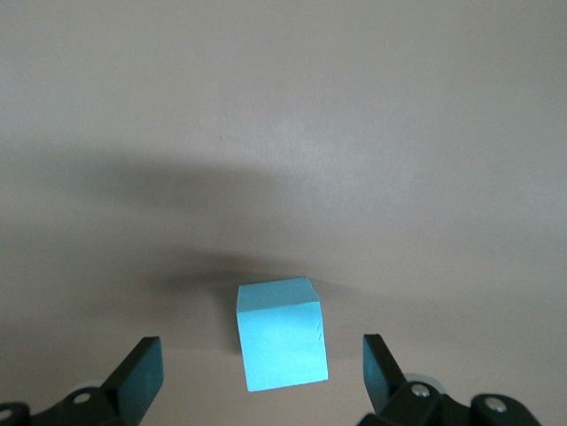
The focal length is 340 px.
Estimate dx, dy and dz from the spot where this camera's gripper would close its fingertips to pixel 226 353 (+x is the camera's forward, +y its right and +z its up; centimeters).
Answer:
(13.4, -4.1, -6.1)

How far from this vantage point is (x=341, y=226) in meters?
0.292

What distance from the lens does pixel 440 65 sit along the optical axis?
282 mm

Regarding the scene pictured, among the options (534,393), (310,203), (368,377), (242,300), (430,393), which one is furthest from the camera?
(534,393)

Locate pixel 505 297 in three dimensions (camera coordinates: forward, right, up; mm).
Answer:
(315, 204, -77)

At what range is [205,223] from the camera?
11.07 inches

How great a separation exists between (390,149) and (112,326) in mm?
276

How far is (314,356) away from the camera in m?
0.242

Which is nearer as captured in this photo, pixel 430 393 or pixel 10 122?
pixel 430 393

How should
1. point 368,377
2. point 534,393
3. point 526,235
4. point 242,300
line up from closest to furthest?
point 368,377, point 242,300, point 526,235, point 534,393

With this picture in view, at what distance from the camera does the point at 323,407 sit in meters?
0.313

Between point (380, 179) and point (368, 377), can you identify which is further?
point (380, 179)

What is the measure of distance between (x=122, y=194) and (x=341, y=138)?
0.182 meters

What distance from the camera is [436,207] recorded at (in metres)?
0.297

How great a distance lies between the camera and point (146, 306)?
0.285 meters

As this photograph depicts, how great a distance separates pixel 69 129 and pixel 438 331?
0.357 meters

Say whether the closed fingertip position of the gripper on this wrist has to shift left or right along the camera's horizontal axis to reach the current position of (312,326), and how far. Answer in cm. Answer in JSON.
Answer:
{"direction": "right", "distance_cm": 2.9}

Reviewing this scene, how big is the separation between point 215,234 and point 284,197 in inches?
2.55

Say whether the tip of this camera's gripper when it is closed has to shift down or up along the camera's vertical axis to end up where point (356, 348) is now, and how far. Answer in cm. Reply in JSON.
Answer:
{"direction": "down", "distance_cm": 6.1}

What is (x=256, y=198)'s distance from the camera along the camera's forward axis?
11.12 inches

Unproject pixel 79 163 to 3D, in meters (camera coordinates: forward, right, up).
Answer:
(0.266, -0.161, 0.040)

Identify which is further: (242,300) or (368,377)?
(242,300)

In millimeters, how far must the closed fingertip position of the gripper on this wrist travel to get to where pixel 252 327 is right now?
75

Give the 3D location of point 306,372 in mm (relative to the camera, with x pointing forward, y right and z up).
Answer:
(243, 15, -112)

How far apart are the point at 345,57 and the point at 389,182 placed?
0.108 m

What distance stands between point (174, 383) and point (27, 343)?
12.3cm

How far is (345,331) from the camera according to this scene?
305 millimetres
